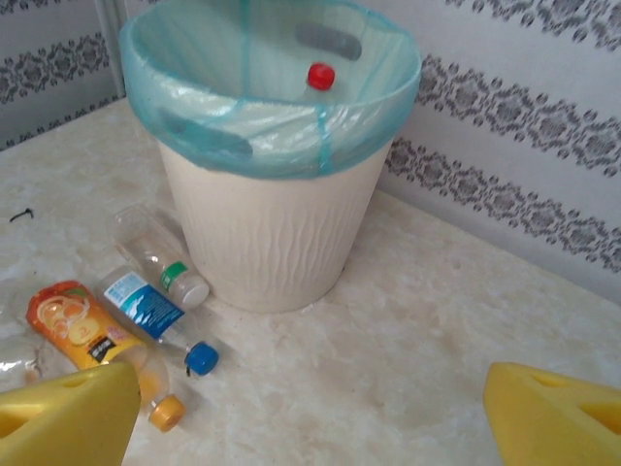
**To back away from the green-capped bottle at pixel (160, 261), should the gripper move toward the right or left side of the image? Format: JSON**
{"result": "right"}

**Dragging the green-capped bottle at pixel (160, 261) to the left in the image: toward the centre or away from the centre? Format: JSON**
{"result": "away from the centre"}

